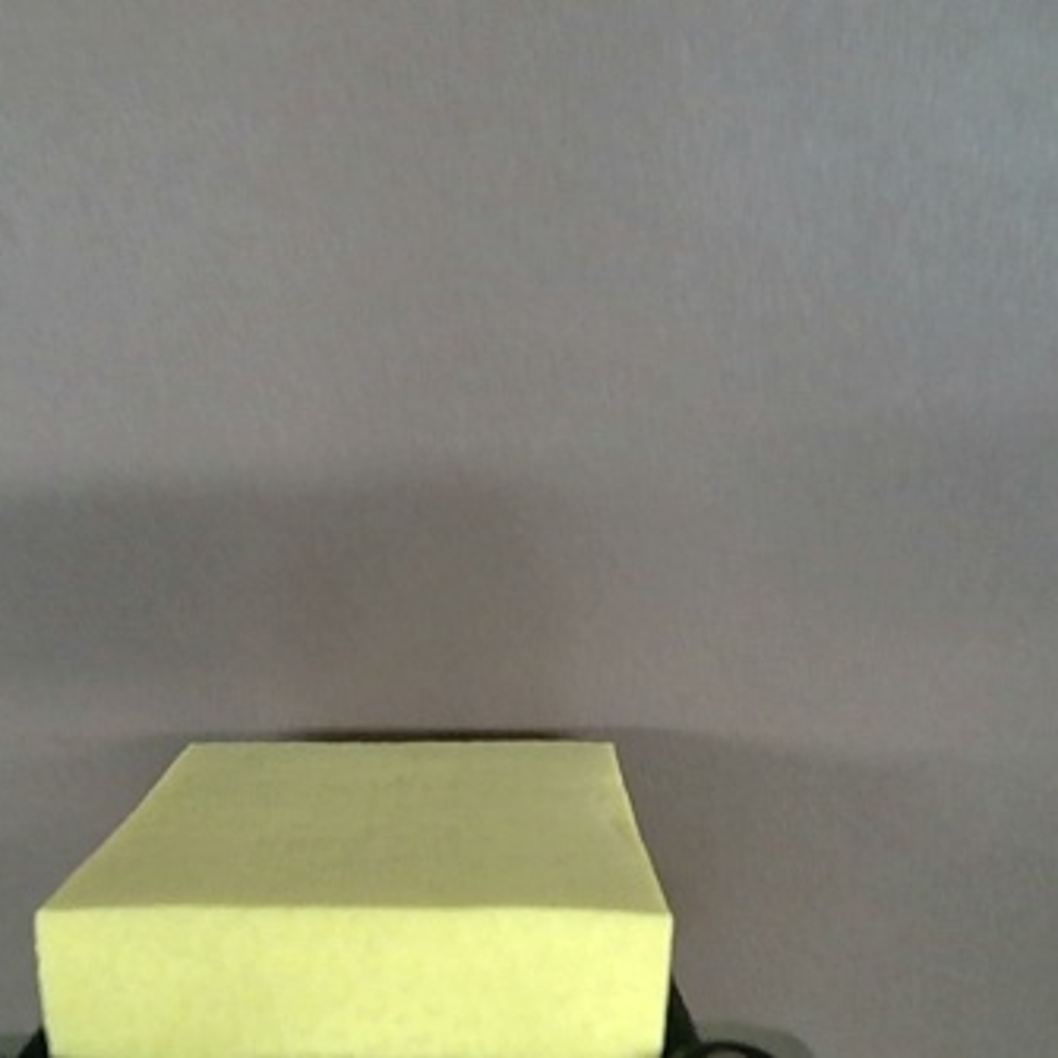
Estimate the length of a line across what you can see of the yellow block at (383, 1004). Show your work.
Real size ≈ 5.8 cm
Edge pixels: (45, 1004), (664, 1004)
Apparent size = 664 − 45 = 619 px
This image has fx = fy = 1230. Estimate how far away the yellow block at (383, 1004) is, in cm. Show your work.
Depth = focal length × real size / apparent size = 1230 × 5.8 / 619 = 11.5 cm
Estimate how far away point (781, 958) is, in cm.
18.7
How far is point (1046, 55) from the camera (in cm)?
16.8
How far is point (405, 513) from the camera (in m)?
0.182
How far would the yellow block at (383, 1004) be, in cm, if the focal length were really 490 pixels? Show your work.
Depth = focal length × real size / apparent size = 490 × 5.8 / 619 = 4.6 cm
